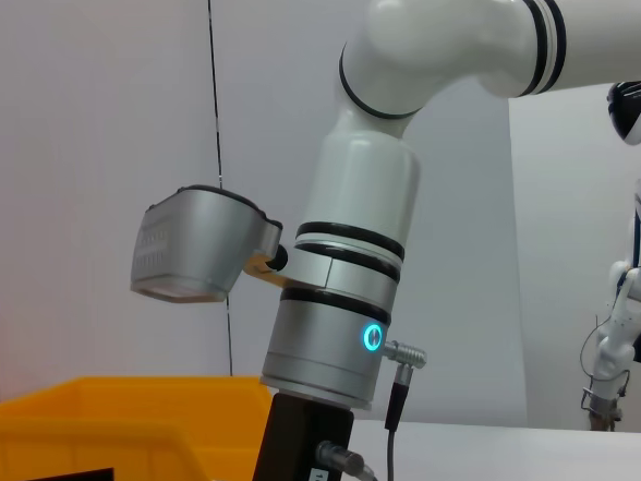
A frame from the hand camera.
1. Distance from camera to the spot at pixel (601, 227): does it exceed 1000 mm? Yes or no?
yes
2. Distance from camera to the spot at pixel (498, 373): does it exceed 300 mm? Yes or no?
yes
3. Distance from camera to the spot at pixel (124, 133): does it exceed 2000 mm? Yes or no?
no
